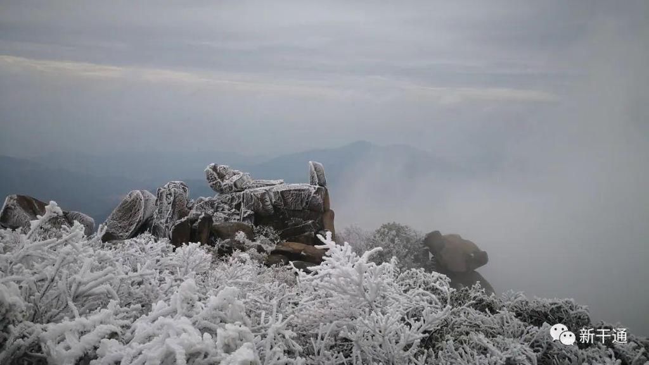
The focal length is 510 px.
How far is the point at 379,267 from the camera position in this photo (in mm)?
2436

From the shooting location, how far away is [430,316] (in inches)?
96.1

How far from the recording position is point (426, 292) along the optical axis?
2.87 meters

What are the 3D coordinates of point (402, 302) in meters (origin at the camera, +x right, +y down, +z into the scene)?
(0.40, 0.62, 2.63)

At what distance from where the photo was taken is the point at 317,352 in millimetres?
2508

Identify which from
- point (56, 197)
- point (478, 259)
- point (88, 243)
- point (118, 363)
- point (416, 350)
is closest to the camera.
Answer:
point (118, 363)

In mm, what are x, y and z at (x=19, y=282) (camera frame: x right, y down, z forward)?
(-1126, 370, 1896)

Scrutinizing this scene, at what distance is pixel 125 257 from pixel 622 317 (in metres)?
14.9

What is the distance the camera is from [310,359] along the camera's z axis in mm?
2387

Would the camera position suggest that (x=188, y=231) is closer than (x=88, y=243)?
No

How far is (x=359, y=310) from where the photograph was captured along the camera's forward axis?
97.3 inches

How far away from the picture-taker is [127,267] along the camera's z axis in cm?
256

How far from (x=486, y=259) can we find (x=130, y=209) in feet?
28.3

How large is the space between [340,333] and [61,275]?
122 centimetres

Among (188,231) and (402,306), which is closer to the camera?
(402,306)

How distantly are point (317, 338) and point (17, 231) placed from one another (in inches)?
67.3

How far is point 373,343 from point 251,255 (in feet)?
22.9

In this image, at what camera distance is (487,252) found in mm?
13508

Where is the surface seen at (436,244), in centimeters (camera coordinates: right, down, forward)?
(291, 161, 1326)

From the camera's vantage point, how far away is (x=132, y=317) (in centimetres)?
216

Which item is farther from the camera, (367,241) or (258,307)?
(367,241)

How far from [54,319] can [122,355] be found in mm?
431

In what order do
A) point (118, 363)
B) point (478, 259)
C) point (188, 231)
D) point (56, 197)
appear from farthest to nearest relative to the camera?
point (56, 197), point (478, 259), point (188, 231), point (118, 363)
